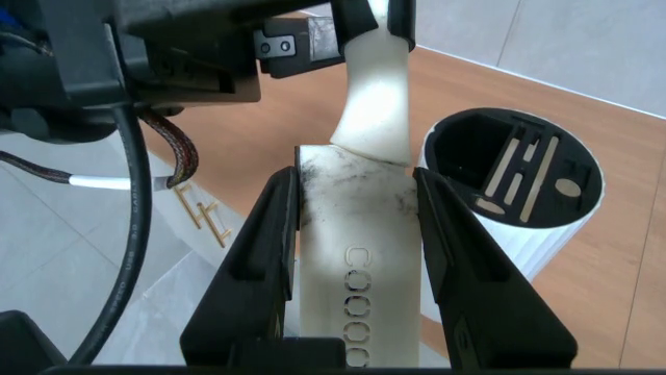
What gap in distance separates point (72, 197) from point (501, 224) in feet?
3.350

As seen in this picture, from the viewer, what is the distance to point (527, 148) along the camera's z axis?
304 mm

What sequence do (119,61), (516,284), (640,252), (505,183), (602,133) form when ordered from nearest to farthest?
(516,284) < (119,61) < (505,183) < (640,252) < (602,133)

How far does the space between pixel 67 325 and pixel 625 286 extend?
4.407ft

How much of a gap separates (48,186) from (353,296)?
999 mm

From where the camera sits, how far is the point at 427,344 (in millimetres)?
384

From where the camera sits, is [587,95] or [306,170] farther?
[587,95]

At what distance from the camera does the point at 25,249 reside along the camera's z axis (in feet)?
2.754

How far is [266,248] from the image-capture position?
0.093 m

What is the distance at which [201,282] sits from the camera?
1.336 m

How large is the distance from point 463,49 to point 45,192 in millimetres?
1055

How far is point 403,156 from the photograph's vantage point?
0.127 metres

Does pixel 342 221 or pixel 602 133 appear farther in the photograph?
pixel 602 133

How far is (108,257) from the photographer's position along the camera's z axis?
1034 millimetres

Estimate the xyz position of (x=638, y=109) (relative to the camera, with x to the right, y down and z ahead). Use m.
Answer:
(0.578, -0.143, 0.628)

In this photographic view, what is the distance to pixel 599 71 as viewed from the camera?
2.071 ft

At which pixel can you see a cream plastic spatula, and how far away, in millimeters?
(359, 276), 119 millimeters

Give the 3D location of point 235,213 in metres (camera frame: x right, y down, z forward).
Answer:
(-0.150, 0.042, 0.533)
